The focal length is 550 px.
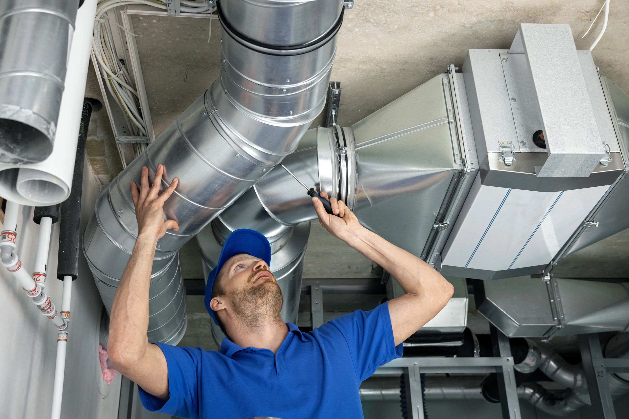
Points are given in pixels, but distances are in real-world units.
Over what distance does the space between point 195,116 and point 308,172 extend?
44 centimetres

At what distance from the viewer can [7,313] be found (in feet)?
4.94

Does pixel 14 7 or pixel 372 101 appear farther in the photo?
pixel 372 101

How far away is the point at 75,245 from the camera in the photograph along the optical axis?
1766 mm

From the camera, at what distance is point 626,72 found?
77.7 inches

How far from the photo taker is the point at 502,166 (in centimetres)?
163

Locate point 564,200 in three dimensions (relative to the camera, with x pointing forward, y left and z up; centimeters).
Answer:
(173, -79, 3)

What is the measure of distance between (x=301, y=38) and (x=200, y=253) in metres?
1.63

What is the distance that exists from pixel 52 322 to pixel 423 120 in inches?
53.7

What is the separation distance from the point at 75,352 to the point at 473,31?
1.80m

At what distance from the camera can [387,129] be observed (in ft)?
5.99

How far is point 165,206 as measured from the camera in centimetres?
157

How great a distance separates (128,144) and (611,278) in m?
2.84

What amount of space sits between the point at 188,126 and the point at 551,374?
3.01m

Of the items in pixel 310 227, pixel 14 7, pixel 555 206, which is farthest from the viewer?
pixel 310 227

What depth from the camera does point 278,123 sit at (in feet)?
4.56

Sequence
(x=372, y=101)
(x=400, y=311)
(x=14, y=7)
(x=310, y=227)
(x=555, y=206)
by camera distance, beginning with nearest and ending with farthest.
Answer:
1. (x=14, y=7)
2. (x=400, y=311)
3. (x=555, y=206)
4. (x=372, y=101)
5. (x=310, y=227)

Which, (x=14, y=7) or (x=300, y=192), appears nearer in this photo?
(x=14, y=7)

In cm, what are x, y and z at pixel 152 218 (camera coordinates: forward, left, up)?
(138, 41, -2)

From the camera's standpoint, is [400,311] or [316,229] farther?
[316,229]

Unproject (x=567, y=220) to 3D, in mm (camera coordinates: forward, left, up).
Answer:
(1848, -854, -38)

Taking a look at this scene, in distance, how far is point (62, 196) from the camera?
3.11 feet

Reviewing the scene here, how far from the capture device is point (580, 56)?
1799 mm
